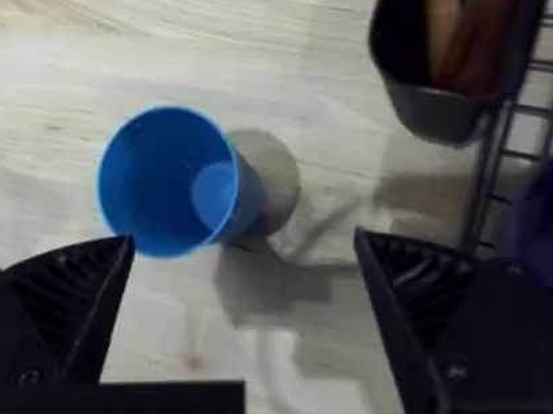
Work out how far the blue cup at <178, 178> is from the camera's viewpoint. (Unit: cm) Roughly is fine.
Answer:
33 cm.
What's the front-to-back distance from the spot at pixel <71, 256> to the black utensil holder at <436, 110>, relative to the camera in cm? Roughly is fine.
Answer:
6 cm.
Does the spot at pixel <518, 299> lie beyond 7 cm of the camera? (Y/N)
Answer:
Y.
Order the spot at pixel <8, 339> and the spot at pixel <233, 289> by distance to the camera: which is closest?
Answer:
The spot at pixel <8, 339>.
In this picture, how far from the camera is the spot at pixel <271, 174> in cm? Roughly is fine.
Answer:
34 cm.
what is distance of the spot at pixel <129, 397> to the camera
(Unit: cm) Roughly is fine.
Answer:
10 cm.
